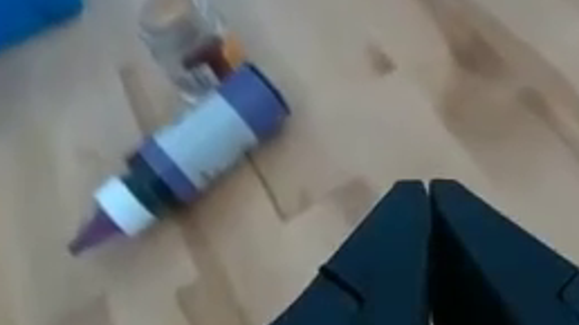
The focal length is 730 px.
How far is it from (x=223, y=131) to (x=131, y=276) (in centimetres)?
8.1

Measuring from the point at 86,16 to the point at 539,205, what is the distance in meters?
0.31

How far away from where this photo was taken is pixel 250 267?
334 mm

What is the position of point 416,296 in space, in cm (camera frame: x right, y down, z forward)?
(1.2, 1.3, 6.9)

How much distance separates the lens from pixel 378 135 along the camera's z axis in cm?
34.8

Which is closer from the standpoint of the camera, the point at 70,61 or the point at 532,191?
the point at 532,191

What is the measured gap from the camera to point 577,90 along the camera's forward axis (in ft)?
1.05

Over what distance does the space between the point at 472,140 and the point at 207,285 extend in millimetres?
137

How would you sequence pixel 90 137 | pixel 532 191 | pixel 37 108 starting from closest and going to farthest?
1. pixel 532 191
2. pixel 90 137
3. pixel 37 108

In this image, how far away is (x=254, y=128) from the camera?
34.9cm

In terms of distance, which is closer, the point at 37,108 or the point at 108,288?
the point at 108,288

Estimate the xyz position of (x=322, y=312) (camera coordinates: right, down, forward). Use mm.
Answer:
(3, 13, 67)

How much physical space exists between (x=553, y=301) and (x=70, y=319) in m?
0.32

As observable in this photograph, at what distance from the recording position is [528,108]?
32.5cm

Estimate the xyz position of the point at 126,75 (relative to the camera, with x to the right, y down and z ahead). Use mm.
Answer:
(-93, -52, 432)

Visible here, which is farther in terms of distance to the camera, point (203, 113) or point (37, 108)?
point (37, 108)

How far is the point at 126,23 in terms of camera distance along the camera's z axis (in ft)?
1.50

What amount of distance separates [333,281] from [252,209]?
27.9cm

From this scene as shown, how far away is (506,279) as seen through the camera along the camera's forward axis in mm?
72

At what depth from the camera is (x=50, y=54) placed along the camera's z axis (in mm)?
467

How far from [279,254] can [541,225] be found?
116 millimetres

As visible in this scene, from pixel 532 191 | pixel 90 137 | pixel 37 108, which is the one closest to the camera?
pixel 532 191

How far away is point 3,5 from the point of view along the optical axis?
1.492 feet
